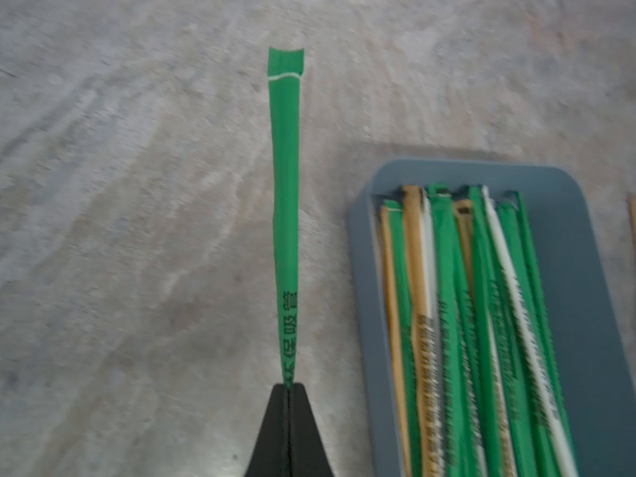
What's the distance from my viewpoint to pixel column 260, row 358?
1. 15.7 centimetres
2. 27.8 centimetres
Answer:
1
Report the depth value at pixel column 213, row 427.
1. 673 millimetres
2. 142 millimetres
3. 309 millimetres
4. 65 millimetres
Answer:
2
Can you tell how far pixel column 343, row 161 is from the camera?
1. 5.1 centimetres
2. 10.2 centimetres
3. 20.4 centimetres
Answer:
3
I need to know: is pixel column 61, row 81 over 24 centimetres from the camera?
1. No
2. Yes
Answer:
1
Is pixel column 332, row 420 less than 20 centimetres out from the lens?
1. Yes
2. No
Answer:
1
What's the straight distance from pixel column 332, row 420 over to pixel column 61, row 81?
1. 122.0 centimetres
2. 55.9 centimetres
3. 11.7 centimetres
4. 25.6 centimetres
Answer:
4
